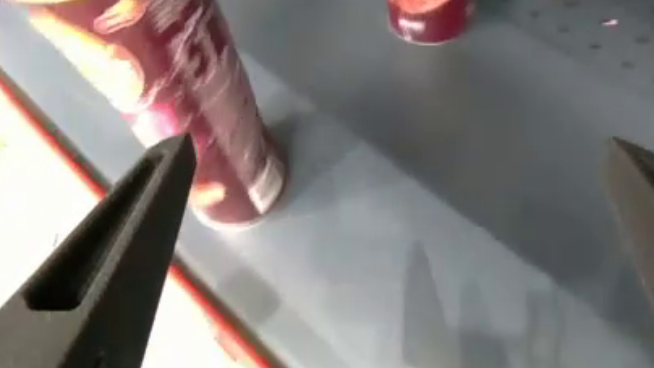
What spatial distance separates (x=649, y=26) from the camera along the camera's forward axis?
1.113ft

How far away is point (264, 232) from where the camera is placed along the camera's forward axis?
362 millimetres

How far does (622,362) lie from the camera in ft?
0.959

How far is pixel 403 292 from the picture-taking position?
0.329m

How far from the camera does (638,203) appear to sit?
102 mm

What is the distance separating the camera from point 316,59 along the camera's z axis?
1.399 feet

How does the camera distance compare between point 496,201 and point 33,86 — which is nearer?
point 496,201

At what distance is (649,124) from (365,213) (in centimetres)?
21.6

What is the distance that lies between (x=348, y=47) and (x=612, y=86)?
20.7 cm

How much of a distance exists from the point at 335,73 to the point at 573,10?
0.608 ft

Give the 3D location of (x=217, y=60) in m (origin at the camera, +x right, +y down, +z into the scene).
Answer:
(-0.055, -0.063, 0.271)

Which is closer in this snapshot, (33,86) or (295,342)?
(295,342)

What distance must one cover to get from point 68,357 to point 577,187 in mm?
343

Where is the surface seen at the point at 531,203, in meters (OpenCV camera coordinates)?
(0.138, 0.013, 0.346)

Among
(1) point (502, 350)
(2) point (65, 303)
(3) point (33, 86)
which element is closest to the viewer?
(2) point (65, 303)

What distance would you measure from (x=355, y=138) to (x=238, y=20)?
0.526ft

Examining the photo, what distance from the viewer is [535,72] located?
39.8cm

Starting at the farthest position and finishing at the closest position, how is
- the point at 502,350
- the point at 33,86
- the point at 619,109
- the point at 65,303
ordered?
the point at 33,86
the point at 619,109
the point at 502,350
the point at 65,303

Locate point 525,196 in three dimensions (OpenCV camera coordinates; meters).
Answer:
(0.134, 0.009, 0.349)

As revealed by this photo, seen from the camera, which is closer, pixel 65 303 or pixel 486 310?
pixel 65 303

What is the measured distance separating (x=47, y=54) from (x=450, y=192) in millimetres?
358

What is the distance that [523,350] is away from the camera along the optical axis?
0.303m

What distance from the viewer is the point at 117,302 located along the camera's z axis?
0.086 meters
